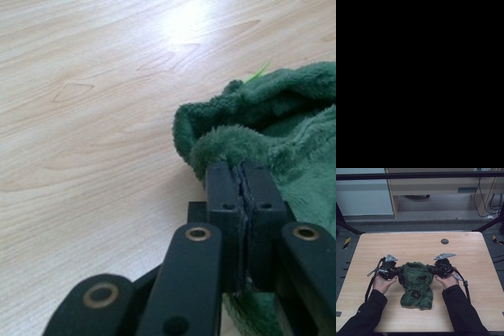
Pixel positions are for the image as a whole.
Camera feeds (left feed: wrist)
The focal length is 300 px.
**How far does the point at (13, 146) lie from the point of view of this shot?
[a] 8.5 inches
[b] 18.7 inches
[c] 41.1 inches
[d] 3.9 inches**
[a]

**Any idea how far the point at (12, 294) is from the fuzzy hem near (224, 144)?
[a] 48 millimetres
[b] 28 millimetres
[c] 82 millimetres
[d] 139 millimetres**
[d]

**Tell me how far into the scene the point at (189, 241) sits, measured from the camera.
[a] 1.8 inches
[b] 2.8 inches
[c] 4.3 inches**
[b]

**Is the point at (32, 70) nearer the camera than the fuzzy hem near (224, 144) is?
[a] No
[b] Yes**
[a]

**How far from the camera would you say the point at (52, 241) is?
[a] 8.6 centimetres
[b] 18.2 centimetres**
[b]

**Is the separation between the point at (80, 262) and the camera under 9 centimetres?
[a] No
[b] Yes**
[a]

